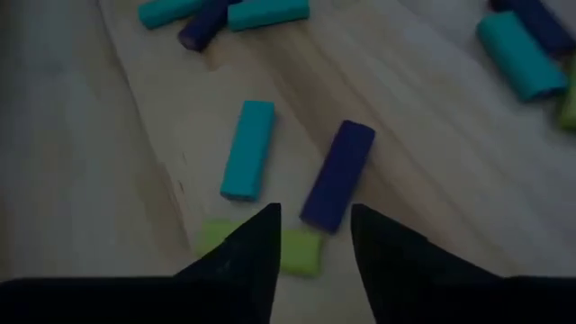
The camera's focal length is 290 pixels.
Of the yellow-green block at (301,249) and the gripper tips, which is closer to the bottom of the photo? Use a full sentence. The yellow-green block at (301,249) is closer to the bottom edge than the gripper tips.
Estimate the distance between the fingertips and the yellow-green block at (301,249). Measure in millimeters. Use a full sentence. Measured from the fingertips, the yellow-green block at (301,249) is 71 millimeters away.
